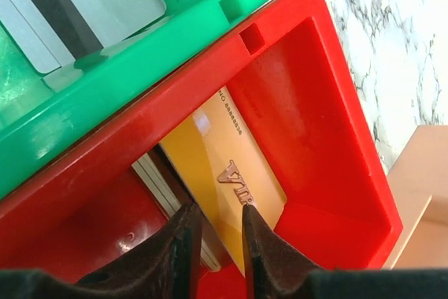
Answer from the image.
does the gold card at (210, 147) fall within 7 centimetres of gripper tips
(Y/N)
Y
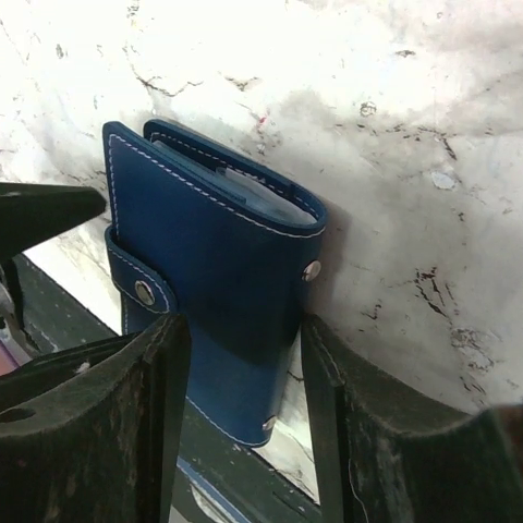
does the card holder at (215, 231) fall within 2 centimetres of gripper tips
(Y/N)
N
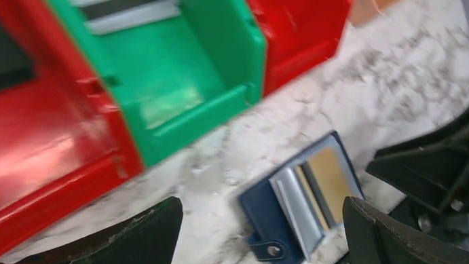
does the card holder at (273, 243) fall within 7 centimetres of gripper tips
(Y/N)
N
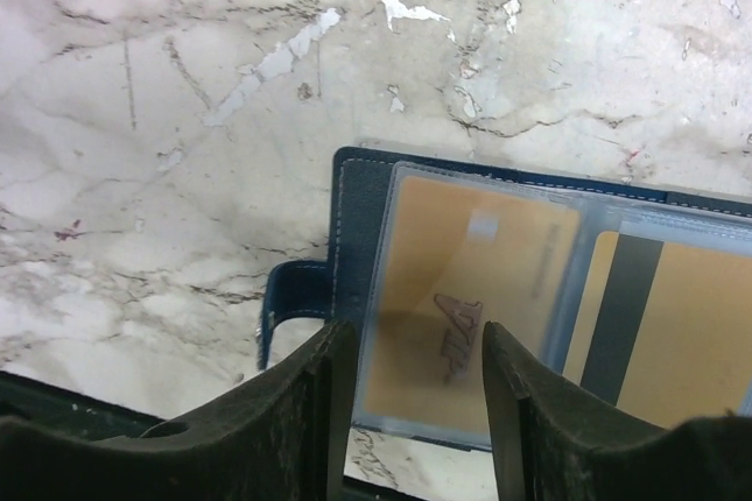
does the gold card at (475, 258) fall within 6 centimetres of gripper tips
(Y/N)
Y
